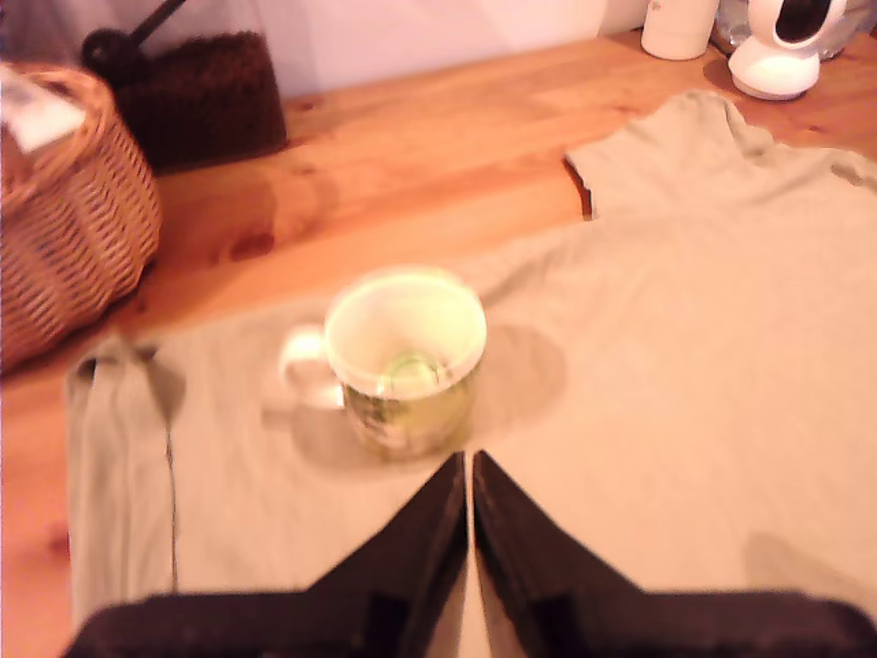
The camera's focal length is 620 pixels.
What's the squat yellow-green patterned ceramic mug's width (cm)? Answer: 9
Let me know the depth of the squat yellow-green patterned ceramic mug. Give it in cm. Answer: 36
